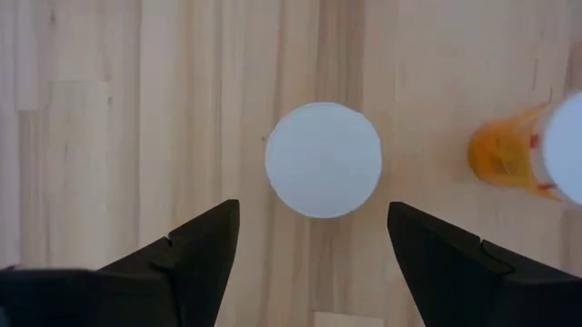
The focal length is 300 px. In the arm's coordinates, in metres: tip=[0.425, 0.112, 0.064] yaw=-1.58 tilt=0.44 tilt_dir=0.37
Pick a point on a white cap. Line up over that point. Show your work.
White cap: at (324, 149)
Where the gripper would land: (321, 217)
Gap right in the picture ≈ 0.002 m
Gap up in the picture ≈ 0.026 m
Picture right, in the arm's axes = (cos(yaw), sin(yaw)) = (cos(-1.58), sin(-1.58)) = (-0.009, -1.000)
Picture up, in the arm's axes = (-sin(yaw), cos(yaw)) = (1.000, -0.009)
Move = gap right × picture right + gap up × picture up = 0.002 × (-0.009, -1.000) + 0.026 × (1.000, -0.009) = (0.026, -0.002) m
Goal = tip + move = (0.425, 0.112) + (0.026, -0.002) = (0.451, 0.110) m
Length of the move = √(0.026² + (-0.002)²) = 0.026 m
Lined up before the move (within 0.02 m)? 0.026 ≥ 0.02, so no
